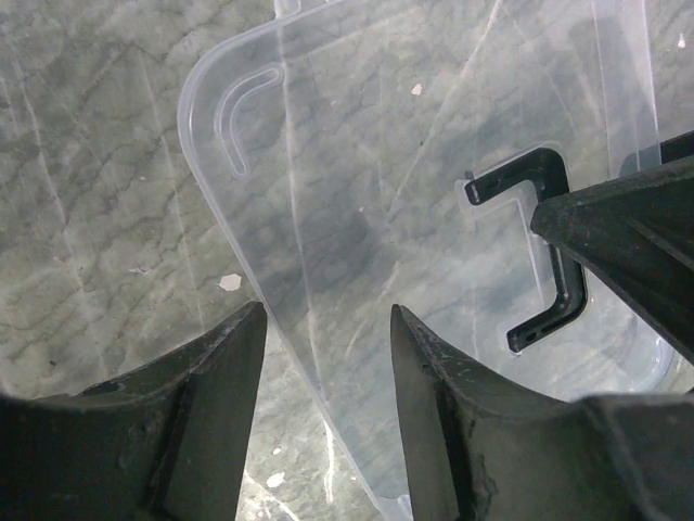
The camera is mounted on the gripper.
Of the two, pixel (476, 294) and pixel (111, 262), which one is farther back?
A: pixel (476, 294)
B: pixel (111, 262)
A
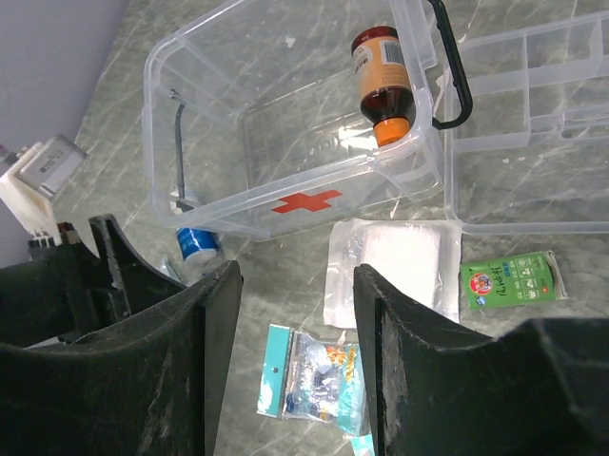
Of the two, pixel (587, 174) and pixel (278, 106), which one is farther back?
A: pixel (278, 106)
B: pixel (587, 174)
A
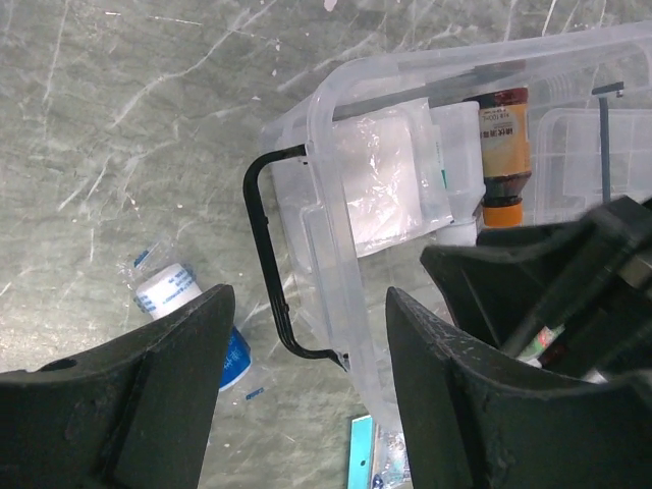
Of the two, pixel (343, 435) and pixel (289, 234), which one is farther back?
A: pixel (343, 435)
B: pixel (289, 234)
A
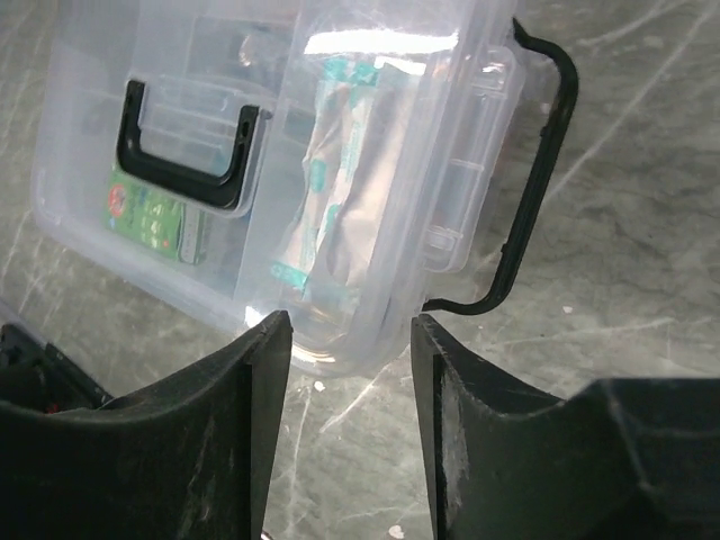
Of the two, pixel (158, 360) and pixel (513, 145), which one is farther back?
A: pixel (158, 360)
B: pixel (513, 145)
A
